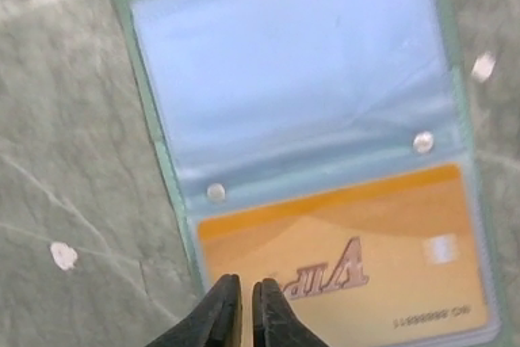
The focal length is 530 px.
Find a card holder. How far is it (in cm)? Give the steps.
Position in the image: (294, 53)
Edges: (165, 172), (465, 112)
Apparent size = sqrt((465 - 165)^2 + (172 - 112)^2) = 306 px
Actual size ≈ 10.2 cm
Depth = focal length * actual size / apparent size = 530 * 10.2 / 306 = 17.7 cm
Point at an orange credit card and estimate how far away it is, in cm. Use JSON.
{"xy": [373, 260], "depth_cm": 17.2}
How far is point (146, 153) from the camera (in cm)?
18.6
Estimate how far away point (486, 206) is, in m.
0.181
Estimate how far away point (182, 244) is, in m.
0.190
